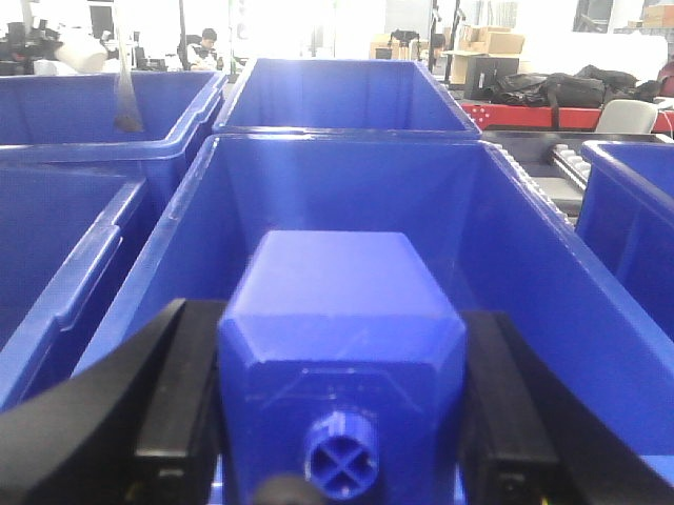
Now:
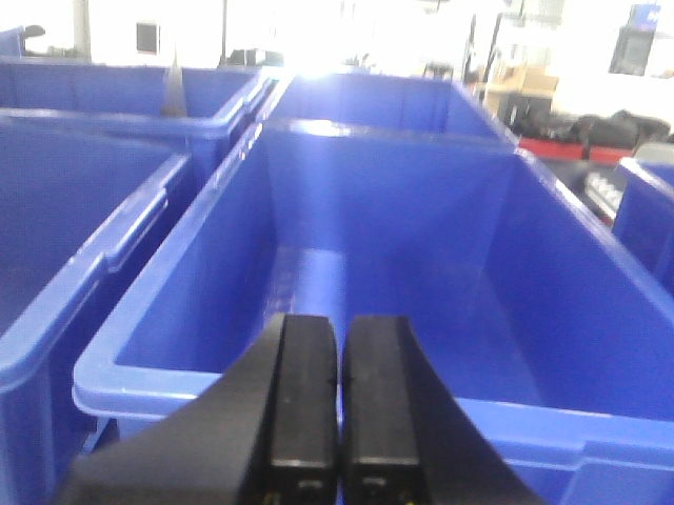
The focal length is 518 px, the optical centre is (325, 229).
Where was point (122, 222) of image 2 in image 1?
[73, 272]
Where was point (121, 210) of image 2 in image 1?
[72, 258]
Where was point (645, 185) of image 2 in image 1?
[608, 169]
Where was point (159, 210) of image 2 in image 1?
[114, 251]
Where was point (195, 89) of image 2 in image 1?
[148, 97]
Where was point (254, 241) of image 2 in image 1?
[221, 259]
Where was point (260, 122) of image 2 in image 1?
[217, 134]
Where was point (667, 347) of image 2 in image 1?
[635, 357]
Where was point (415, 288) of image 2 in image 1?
hidden
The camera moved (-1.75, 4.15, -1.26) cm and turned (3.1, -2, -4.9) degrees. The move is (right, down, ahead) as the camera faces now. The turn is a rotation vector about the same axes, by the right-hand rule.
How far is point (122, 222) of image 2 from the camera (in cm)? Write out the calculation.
In image 1: (73, 272)
Lens distortion: small
With the camera's turn undone = (73, 272) rotated by (-3.1, 2, 4.9) degrees = (90, 279)
Disparity in y = 279 - 222 = 57 px
Pixels from centre = 279 - 229 = 50 px
Depth = (focal length * move down - pixels from centre * move ahead) / disparity = (518 * 4.15 - 50 * (-1.26)) / 57 = (2149.7 - (-63)) / 57 = 2212.7 / 57 = 38.8 cm
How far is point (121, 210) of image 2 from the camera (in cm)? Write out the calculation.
In image 1: (72, 258)
Lens distortion: small
With the camera's turn undone = (72, 258) rotated by (-3.1, 2, 4.9) degrees = (91, 265)
Disparity in y = 265 - 210 = 55 px
Pixels from centre = 265 - 229 = 36 px
Depth = (focal length * move down - pixels from centre * move ahead) / disparity = (518 * 4.15 - 36 * (-1.26)) / 55 = (2149.7 - (-45.36)) / 55 = 2195.06 / 55 = 39.9 cm
